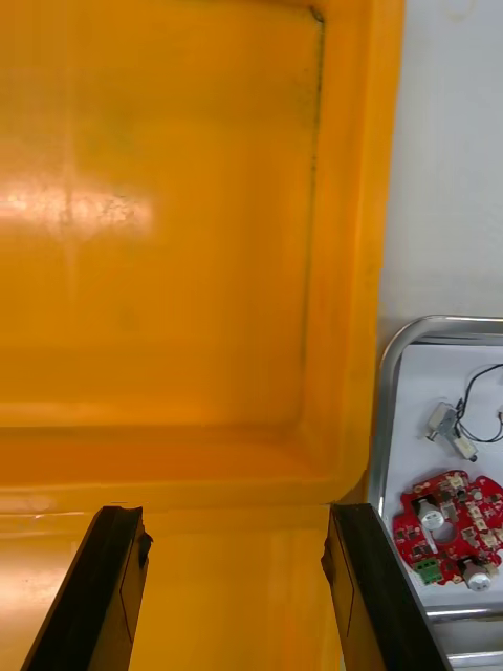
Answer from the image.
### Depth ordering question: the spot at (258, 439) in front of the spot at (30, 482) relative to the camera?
No.

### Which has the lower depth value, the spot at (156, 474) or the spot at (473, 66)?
spot at (156, 474)

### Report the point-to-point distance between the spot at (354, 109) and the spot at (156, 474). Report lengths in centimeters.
22.0

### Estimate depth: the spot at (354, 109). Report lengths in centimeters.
21.4

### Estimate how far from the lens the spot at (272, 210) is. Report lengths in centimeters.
26.5

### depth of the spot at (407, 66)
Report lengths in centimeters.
26.3

